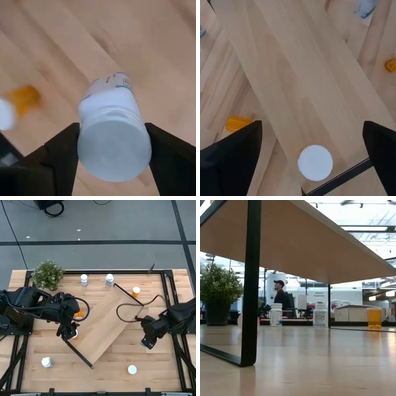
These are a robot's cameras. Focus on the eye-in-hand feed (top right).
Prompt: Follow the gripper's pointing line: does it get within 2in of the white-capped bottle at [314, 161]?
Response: no

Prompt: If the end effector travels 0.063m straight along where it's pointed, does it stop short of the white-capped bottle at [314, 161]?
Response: yes

